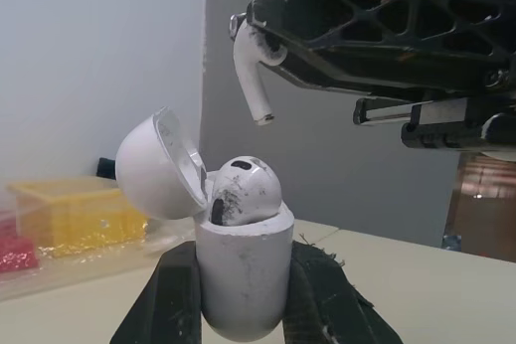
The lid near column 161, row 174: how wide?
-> 1.8 centimetres
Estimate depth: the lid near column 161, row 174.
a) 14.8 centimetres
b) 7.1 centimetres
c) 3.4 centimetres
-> b) 7.1 centimetres
